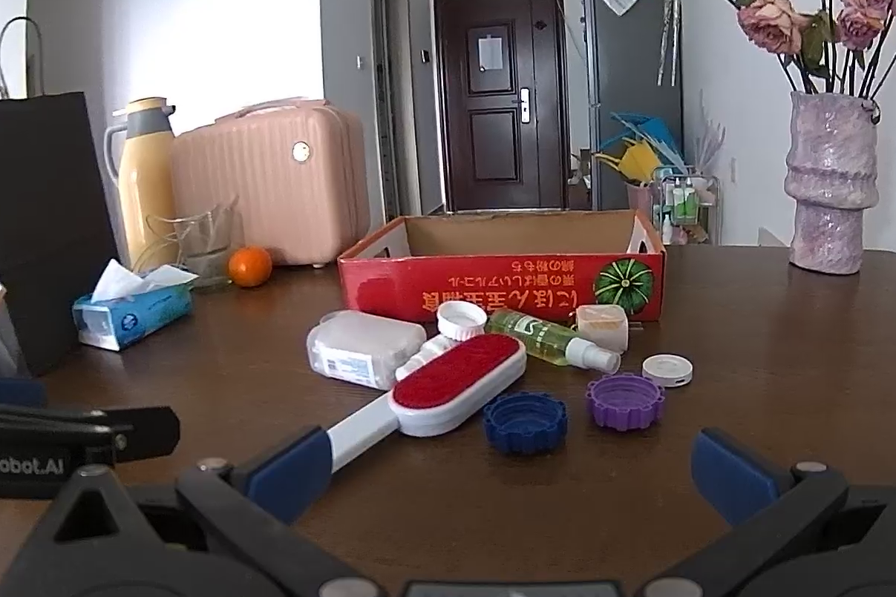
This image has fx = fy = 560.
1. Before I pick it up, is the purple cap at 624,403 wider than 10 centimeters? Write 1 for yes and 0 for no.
0
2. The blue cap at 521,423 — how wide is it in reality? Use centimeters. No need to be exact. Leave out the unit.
5
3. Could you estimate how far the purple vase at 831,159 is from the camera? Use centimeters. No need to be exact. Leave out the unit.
60
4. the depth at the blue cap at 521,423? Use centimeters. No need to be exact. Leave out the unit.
35
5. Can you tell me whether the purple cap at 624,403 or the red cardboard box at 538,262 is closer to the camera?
purple cap
